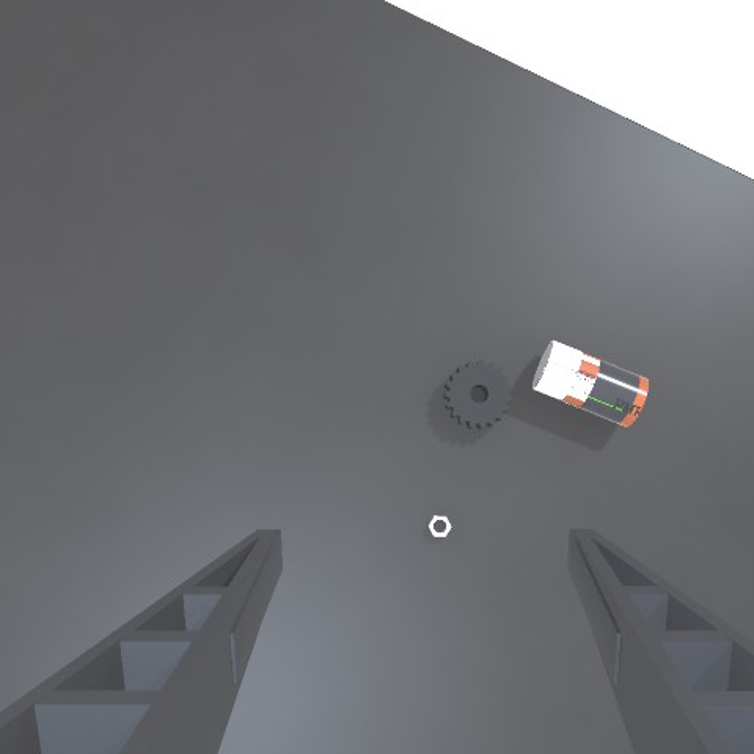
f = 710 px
How far must the end effector move forward until its tips are level with the battery? Use mm. Answer: 191
how far forward must the claw go to be level with the nut
Use mm. Answer: 186
Tell me the gap between the fingertips and the surface at (577,702). Use mm. Answer: 243
How far are the fingers' ends from the gear? Use mm. Answer: 204
Tell me whether the battery is left or right of the end effector. Answer: right
How far ahead of the fingertips, along the gripper's axis, is the surface at (84,192)? Use mm. Answer: 240
am I lined up on the nut to within 40 mm Answer: no
